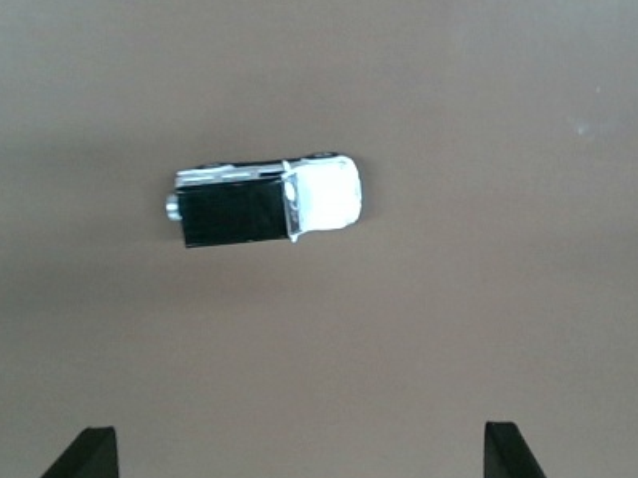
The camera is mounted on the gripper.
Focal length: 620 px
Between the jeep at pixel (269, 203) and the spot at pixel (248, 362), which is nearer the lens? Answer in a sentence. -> Between the spot at pixel (248, 362) and the jeep at pixel (269, 203), the one that comes first in depth is the jeep at pixel (269, 203).
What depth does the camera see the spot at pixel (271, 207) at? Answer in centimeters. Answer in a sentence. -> Measured from the camera, the spot at pixel (271, 207) is 41.7 cm away.
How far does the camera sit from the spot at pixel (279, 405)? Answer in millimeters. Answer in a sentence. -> The range from the camera to the spot at pixel (279, 405) is 511 mm.
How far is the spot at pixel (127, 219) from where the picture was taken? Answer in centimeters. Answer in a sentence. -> The camera sees the spot at pixel (127, 219) at a depth of 46.4 cm.
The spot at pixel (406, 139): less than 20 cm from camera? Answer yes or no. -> No.
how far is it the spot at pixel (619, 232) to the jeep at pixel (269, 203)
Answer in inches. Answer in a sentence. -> distance from the spot at pixel (619, 232) to the jeep at pixel (269, 203) is roughly 10.5 in
